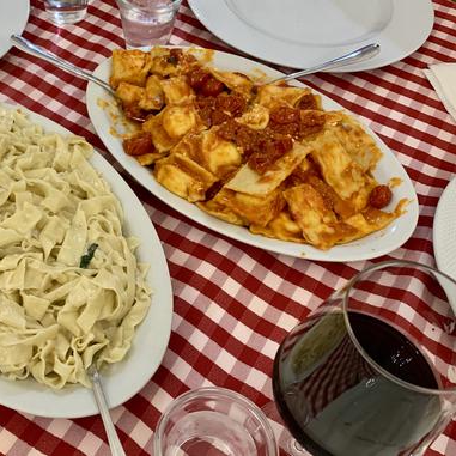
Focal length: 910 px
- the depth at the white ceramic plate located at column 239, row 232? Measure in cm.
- 89.4 cm
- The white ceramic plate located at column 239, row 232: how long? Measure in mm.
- 343 mm
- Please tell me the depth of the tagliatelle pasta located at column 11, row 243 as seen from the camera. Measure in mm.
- 835 mm
